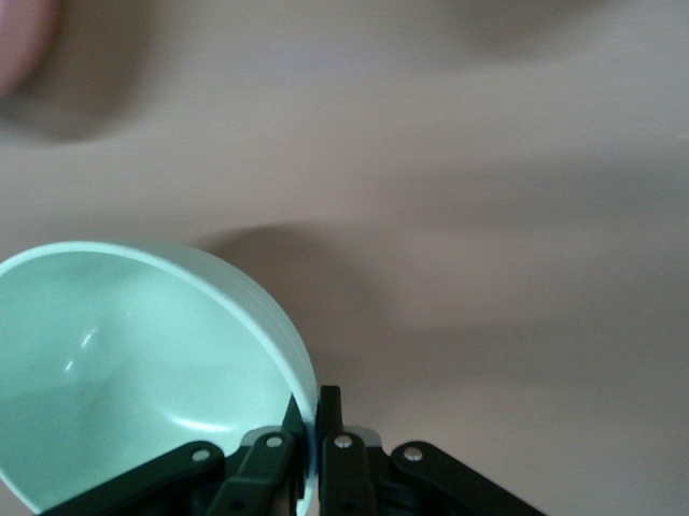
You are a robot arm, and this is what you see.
point (82, 417) camera distance: 7.1 inches.
range to point (328, 226): 7.8 inches.
Distance (point (655, 67), point (328, 226)): 6.0 inches.
depth of point (165, 146): 7.7 inches.
